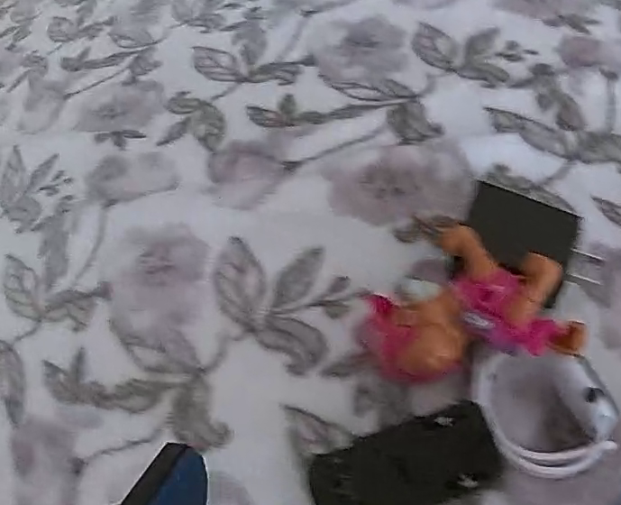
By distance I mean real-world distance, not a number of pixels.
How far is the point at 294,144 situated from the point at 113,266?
121 millimetres

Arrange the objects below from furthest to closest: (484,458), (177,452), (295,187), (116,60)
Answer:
(116,60) → (295,187) → (484,458) → (177,452)

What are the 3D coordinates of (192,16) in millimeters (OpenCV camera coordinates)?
(-99, -185, 405)

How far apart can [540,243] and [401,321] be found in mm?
69

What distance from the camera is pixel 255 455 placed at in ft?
0.741

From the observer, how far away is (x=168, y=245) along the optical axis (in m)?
0.291

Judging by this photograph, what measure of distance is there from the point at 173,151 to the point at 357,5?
0.165 m

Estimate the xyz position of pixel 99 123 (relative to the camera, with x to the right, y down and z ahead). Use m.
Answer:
(-0.150, -0.090, 0.362)

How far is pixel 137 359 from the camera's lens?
0.262m

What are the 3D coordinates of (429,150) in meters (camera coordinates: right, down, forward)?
(0.062, -0.055, 0.285)

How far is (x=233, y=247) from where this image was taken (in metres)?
0.281

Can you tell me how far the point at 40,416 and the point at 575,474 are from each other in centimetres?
25.9

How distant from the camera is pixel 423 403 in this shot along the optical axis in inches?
8.70

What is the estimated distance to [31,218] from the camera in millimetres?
332

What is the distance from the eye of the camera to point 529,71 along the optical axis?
30.3cm

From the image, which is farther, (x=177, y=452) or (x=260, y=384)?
(x=260, y=384)

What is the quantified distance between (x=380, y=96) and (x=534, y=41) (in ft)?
0.357

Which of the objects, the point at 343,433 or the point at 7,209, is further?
the point at 7,209

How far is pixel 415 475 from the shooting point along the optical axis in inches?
7.20

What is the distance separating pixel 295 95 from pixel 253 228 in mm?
97

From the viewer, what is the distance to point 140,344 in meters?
0.266

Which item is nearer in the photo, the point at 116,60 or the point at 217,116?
the point at 217,116

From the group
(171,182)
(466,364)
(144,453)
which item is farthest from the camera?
(171,182)
